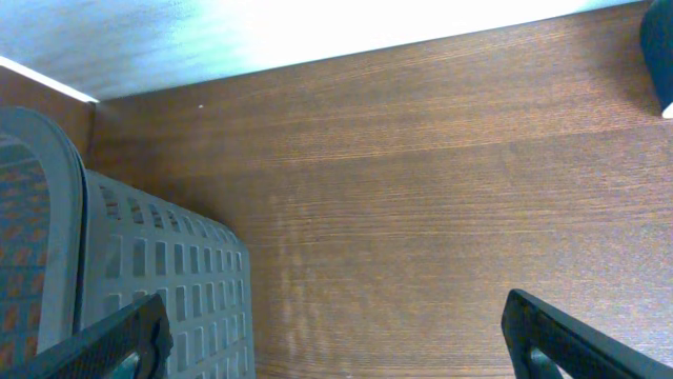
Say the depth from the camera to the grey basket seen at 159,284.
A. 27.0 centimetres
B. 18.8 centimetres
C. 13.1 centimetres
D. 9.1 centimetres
A.
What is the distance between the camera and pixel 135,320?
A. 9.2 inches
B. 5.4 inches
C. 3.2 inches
C.
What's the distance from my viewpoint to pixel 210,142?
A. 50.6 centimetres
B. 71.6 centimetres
A.
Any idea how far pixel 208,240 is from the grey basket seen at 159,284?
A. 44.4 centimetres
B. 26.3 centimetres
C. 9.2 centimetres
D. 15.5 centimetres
C.
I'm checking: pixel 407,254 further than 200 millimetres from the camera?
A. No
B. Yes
B.
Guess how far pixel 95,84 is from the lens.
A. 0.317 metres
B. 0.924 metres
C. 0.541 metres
C.
